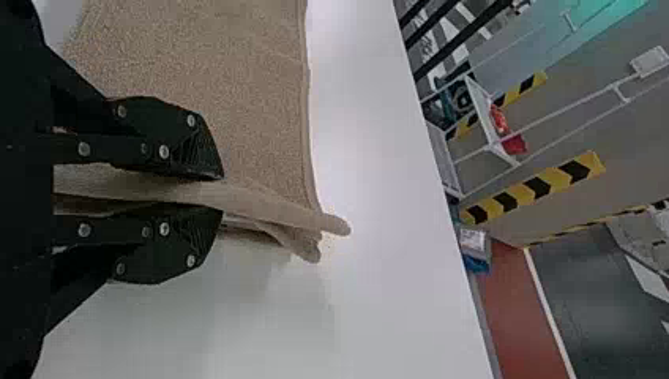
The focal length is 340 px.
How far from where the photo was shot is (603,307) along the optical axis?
3331mm

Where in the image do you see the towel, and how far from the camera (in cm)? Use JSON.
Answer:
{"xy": [237, 95], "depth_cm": 29.1}

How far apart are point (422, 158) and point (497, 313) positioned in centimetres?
196.8

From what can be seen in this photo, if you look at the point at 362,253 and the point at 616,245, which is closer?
the point at 362,253

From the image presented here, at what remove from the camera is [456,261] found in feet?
1.249

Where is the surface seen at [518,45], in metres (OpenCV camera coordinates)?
(1.131, -0.905, 2.151)

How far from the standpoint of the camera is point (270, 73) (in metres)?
0.326

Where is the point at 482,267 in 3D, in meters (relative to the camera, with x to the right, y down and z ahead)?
(0.809, 0.452, 1.939)

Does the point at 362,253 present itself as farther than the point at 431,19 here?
No

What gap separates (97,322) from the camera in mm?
163

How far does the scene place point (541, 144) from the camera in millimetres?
1876

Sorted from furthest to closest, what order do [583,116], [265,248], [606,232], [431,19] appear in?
[606,232], [431,19], [583,116], [265,248]

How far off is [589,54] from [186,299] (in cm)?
233.2

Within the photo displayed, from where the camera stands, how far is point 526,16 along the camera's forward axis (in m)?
2.231

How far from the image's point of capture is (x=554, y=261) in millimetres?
3036

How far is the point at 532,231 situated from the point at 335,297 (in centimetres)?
243.6

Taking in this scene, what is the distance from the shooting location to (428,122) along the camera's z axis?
2.347m

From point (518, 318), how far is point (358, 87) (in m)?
2.287
